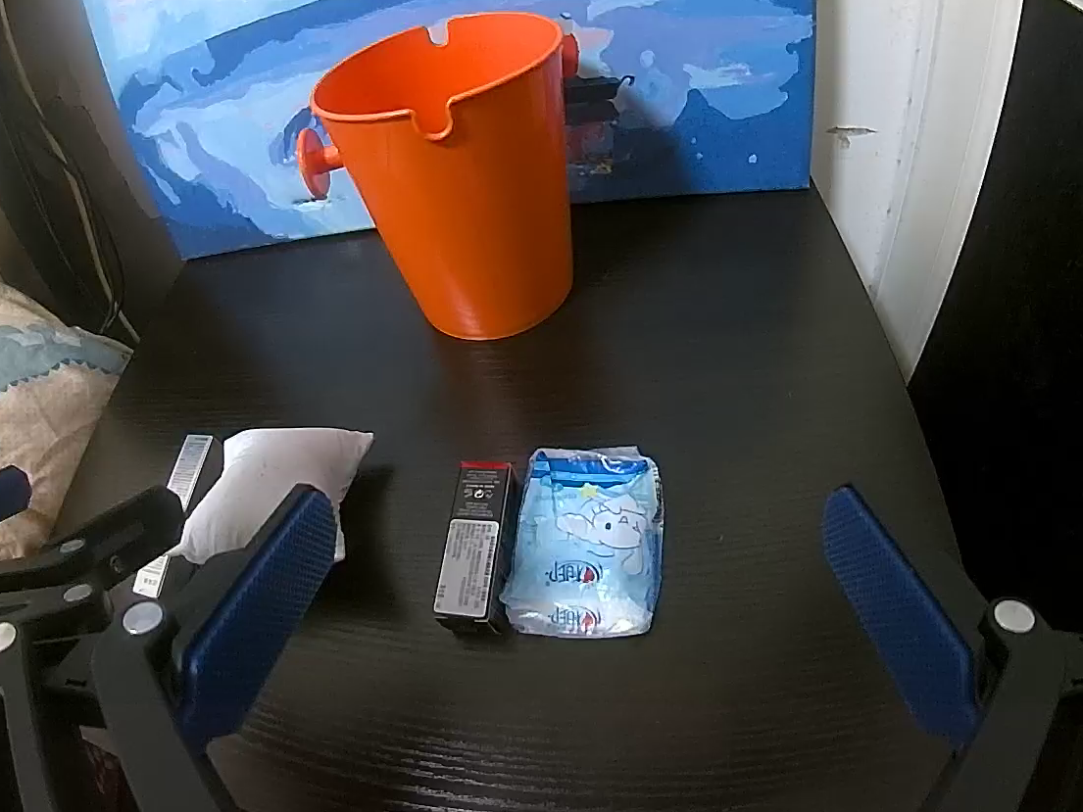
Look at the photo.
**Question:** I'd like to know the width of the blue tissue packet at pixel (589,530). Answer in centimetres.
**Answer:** 5.7

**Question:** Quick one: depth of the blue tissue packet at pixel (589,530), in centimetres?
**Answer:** 22.5

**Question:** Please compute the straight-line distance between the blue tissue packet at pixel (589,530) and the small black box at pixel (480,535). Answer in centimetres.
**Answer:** 4.2

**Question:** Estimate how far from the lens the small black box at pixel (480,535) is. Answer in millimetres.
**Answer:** 222

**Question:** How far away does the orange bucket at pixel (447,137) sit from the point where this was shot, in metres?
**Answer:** 0.222

